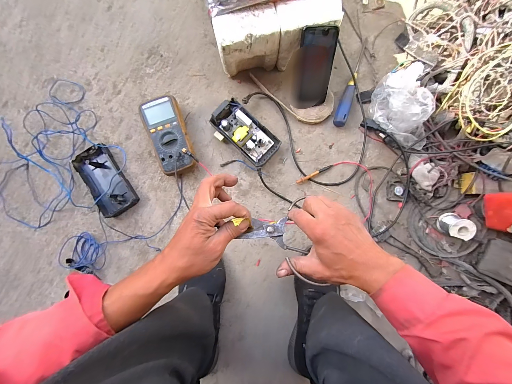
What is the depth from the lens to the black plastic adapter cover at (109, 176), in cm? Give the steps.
Edge pixels: (85, 149), (124, 212)
True span across the view ≈ 17.7 cm
Span in the image = √((124 − 85)² + (212 − 149)²) = 74 px
Focal length ≈ 230 px
Distance from the camera = focal length × true span / span in the image = 230 × 17.7 / 74 = 55.0 cm
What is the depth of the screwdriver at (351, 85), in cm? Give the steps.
Edge pixels: (366, 39), (337, 126)
True span across the view ≈ 23.4 cm
Span in the image = √((366 − 337)² + (126 − 39)²) = 92 px
Distance from the camera = focal length × true span / span in the image = 230 × 23.4 / 92 = 58.5 cm
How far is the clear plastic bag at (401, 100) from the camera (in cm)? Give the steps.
Edge pixels: (417, 61), (417, 149)
True span across the view ≈ 21.0 cm
Span in the image = 149 − 61 = 88 px
Distance from the camera = focal length × true span / span in the image = 230 × 21.0 / 88 = 54.9 cm
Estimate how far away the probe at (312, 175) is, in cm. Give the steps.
Edge pixels: (296, 182), (333, 165)
True span across the view ≈ 10.4 cm
Span in the image = √((333 − 296)² + (182 − 165)²) = 41 px
Distance from the camera = focal length × true span / span in the image = 230 × 10.4 / 41 = 58.3 cm
